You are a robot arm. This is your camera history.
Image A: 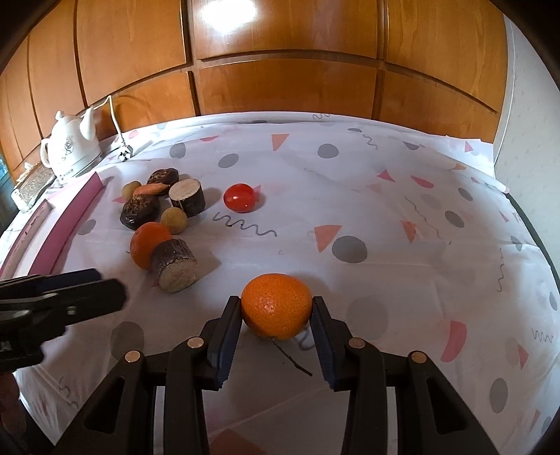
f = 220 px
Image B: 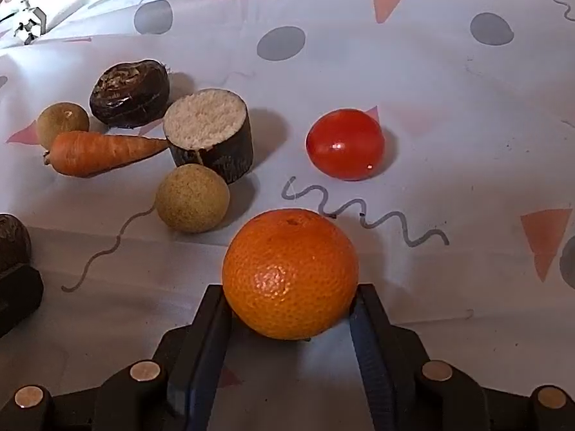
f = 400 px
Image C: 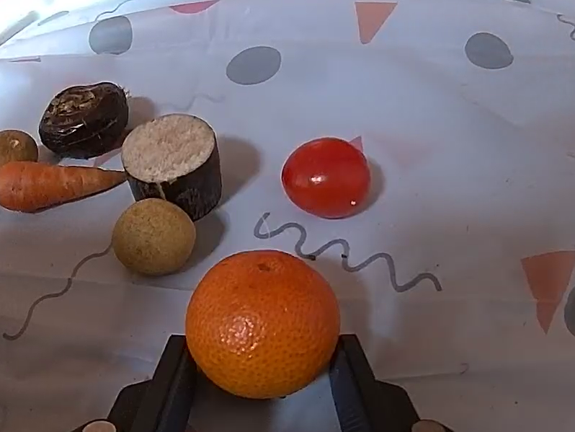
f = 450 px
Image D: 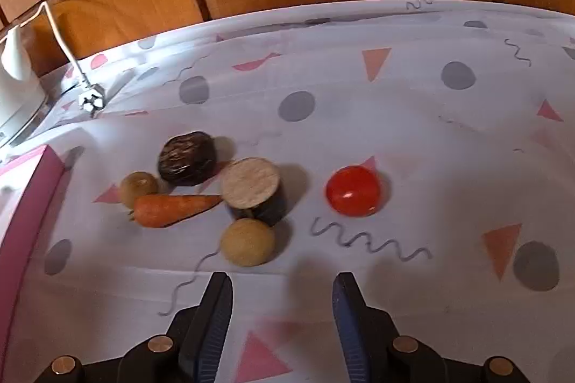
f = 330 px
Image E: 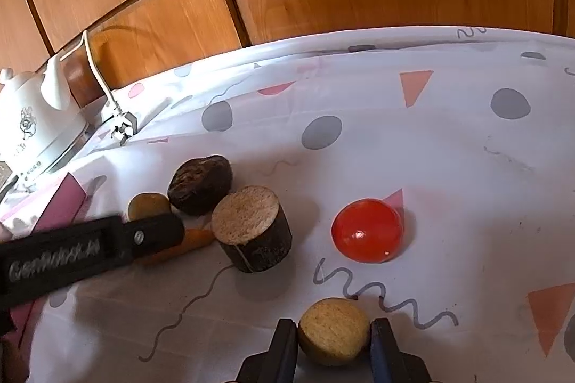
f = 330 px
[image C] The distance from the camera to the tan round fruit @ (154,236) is 13.5 cm.
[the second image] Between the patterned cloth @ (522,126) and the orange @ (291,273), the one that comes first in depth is the orange.
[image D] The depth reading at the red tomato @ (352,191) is 17.1 cm.
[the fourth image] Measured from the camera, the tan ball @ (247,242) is 16.3 cm away.
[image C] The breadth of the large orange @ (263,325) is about 3.7 cm.
